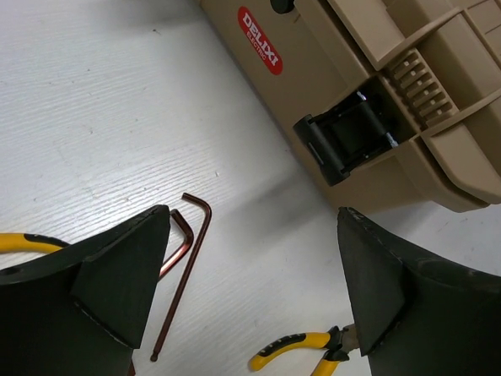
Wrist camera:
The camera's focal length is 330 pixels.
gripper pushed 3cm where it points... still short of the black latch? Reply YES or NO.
YES
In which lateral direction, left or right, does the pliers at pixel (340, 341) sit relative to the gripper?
Right
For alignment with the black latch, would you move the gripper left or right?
Right
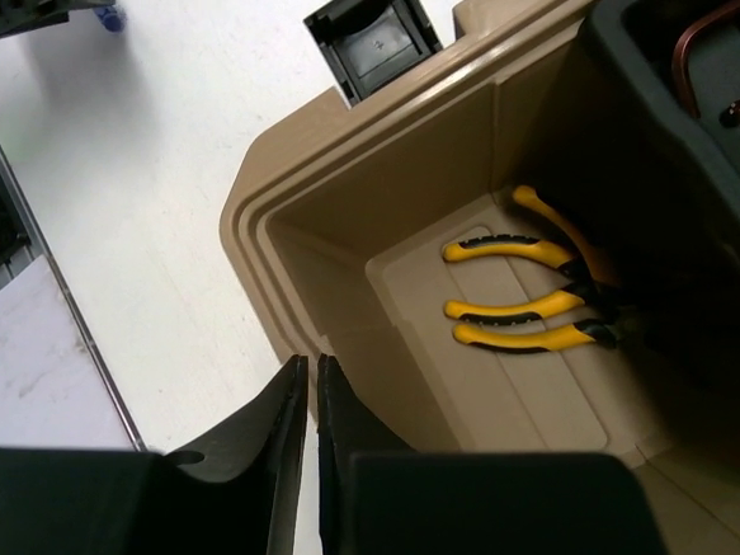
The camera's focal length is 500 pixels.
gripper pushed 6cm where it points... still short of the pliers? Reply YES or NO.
YES
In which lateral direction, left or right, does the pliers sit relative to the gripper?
Right
